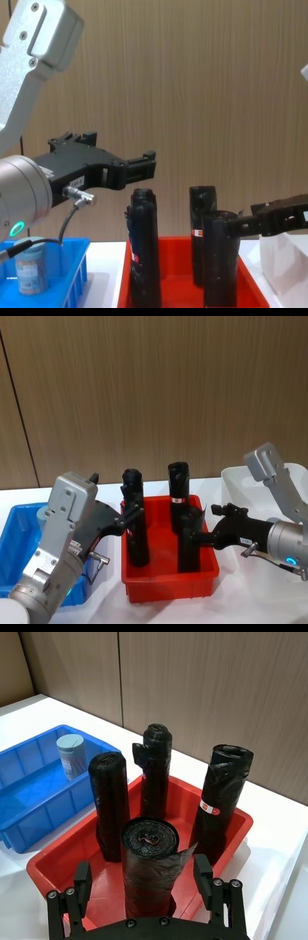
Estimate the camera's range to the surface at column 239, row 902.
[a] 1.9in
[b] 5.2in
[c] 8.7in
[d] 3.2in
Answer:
b
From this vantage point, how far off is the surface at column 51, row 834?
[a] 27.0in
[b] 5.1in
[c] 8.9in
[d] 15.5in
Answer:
d
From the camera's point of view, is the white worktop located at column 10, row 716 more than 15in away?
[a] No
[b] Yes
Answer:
b
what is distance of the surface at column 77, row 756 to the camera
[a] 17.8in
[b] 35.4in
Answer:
a
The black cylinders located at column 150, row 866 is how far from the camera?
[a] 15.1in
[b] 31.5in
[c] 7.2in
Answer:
c
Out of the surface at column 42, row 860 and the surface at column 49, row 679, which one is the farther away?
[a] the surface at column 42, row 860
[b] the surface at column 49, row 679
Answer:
b
